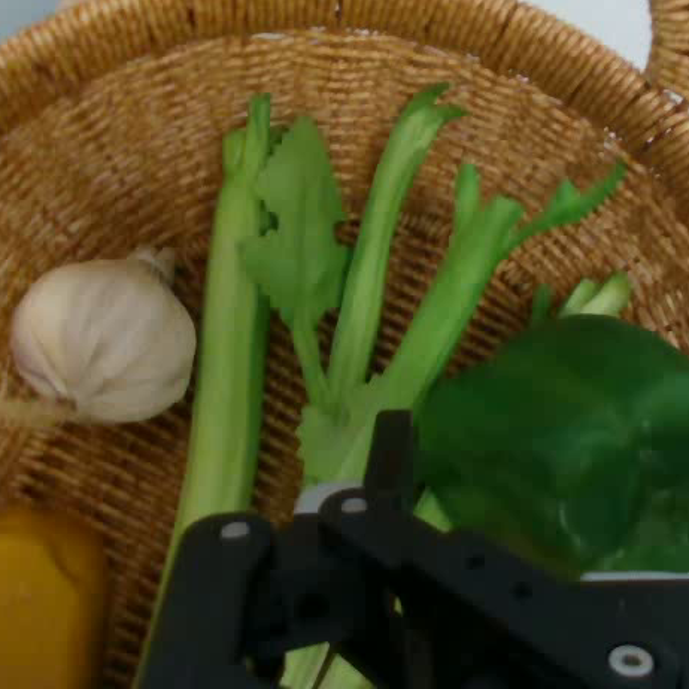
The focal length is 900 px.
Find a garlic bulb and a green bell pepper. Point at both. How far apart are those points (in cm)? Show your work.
Garlic bulb: pixel (103, 340), depth ≈ 22.6 cm
Green bell pepper: pixel (595, 442), depth ≈ 21.3 cm
Offset in the image plane ≈ 12.3 cm
Depth offset = 22.6 − 21.3 = 1.3 cm
Distance = √(offset in the image plane² + depth offset²) = √(12.3² + 1.3²) = 12.4 cm
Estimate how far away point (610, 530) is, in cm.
21.3
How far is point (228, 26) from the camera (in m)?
0.248
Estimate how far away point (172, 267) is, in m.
0.264
